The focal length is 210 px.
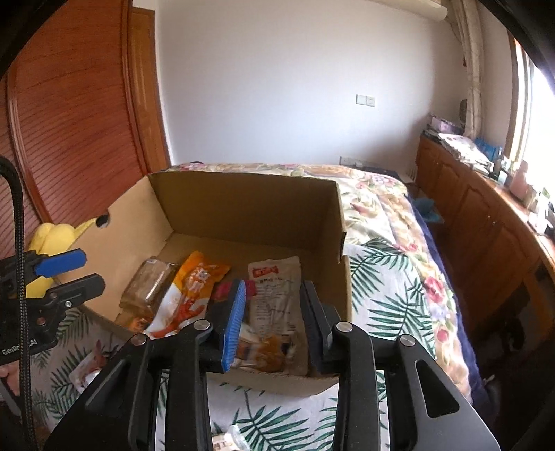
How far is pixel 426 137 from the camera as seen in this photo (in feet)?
4.588

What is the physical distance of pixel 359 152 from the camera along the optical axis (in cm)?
177.5

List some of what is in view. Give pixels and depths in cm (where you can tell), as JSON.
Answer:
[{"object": "brown bar", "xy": [149, 284], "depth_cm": 26.1}, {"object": "open cardboard box", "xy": [243, 194], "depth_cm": 30.5}, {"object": "wooden wardrobe", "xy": [69, 121]}, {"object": "white packet", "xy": [278, 298], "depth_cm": 25.7}]

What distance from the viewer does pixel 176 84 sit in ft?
5.203

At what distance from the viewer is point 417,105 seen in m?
1.336

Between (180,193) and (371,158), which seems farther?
(371,158)

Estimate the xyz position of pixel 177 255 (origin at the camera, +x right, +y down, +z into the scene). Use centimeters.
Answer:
(-16.1, 4.3, 33.8)

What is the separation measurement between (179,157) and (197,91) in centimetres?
77.9

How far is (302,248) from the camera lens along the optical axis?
0.341m

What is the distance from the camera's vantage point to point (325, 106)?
1.574 m

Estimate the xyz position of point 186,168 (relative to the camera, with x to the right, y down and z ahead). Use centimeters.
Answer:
(-53.1, -38.8, 122.1)

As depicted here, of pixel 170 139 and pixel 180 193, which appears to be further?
pixel 170 139

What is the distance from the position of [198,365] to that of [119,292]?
11.08 inches

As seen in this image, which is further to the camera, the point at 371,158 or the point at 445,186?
the point at 371,158

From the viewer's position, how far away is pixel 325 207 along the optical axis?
290 mm

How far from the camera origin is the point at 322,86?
1.467m

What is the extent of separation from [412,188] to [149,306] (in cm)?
199.6

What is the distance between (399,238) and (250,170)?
86.2 cm
